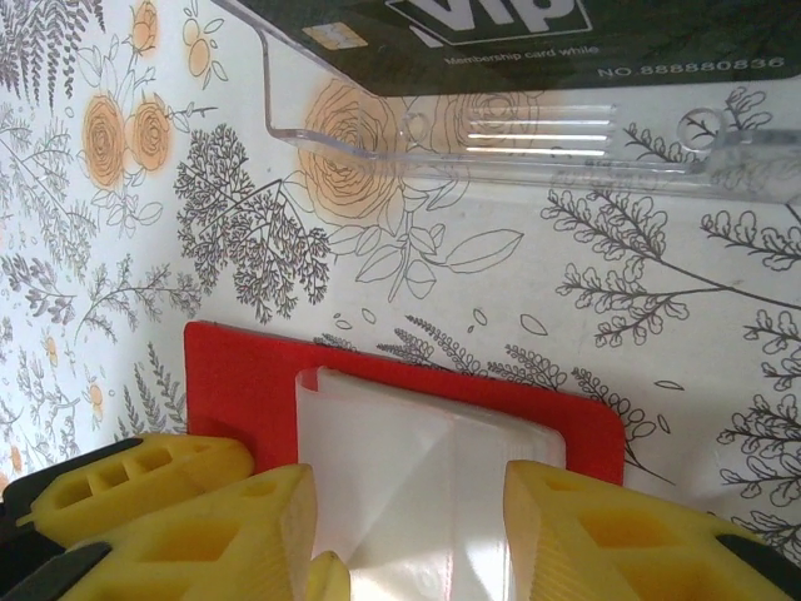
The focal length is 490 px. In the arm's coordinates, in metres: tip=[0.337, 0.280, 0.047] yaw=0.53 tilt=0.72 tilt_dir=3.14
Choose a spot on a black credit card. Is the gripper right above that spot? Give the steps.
Black credit card: at (398, 46)
Where the gripper would land: (475, 444)
Error right in the picture ≈ -0.005 m
Error up in the picture ≈ 0.084 m
Picture right, in the arm's axes = (cos(yaw), sin(yaw)) = (cos(0.53), sin(0.53)) = (0.863, 0.506)
Picture up, in the arm's axes = (-sin(yaw), cos(yaw)) = (-0.506, 0.863)
Move = error right × picture right + error up × picture up = -0.005 × (0.863, 0.506) + 0.084 × (-0.506, 0.863) = (-0.047, 0.070) m
New position = tip + move = (0.337, 0.280) + (-0.047, 0.070) = (0.290, 0.350) m
Distance to move = √((-0.047)² + 0.070²) = 0.084 m
Lined up (within 0.02 m)? 0.084 ≥ 0.02, so no
